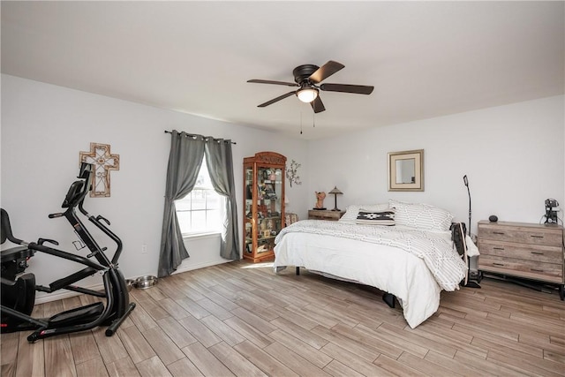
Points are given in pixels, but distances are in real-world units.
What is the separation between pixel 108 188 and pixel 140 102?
1.26m

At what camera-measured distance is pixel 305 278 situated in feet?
12.4

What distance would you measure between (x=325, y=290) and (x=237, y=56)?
285 cm

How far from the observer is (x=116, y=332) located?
235cm

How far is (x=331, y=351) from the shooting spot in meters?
2.09

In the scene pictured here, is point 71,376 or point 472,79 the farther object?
point 472,79

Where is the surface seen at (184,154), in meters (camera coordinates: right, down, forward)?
(-1.52, -0.54, 4.04)

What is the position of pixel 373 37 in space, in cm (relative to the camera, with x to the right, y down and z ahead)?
(72, -119, 204)

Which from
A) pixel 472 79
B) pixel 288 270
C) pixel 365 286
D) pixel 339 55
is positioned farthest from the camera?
pixel 288 270

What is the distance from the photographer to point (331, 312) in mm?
2734

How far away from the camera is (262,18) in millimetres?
1837

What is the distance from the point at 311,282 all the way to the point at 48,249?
114 inches

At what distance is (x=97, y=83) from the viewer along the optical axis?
117 inches

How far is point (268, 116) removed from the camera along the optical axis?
4176 millimetres

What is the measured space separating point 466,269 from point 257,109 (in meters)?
3.56

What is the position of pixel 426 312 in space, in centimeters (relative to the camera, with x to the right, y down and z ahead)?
(136, 117, 245)

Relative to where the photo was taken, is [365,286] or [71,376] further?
[365,286]

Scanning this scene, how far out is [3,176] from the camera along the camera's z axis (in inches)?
107

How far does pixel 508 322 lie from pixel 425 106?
278cm

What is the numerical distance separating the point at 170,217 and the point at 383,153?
3920 millimetres

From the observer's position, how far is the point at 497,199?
3.77m

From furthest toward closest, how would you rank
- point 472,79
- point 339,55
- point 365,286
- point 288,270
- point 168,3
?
1. point 288,270
2. point 365,286
3. point 472,79
4. point 339,55
5. point 168,3
